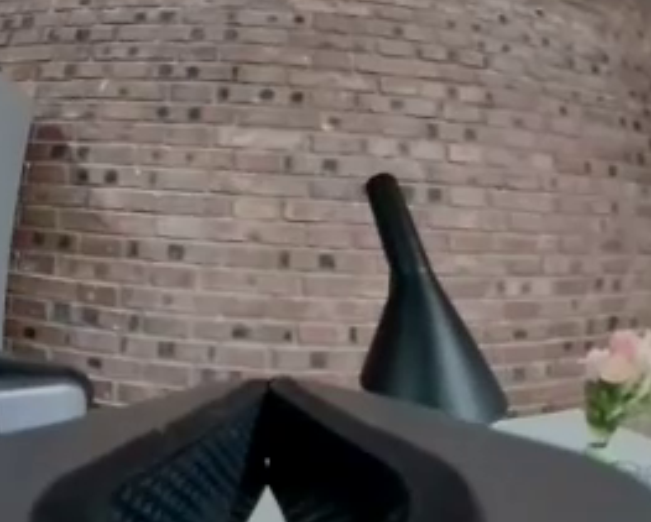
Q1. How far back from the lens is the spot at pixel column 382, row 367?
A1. Roughly 38.8 cm.

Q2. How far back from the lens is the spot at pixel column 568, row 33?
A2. Roughly 106.6 cm.

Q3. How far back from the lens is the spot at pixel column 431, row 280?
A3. Roughly 40.5 cm.

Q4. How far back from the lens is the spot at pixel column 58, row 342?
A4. Roughly 80.1 cm.

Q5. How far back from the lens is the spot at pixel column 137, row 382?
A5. Roughly 83.7 cm.

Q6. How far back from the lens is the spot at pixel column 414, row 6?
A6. Roughly 96.2 cm.

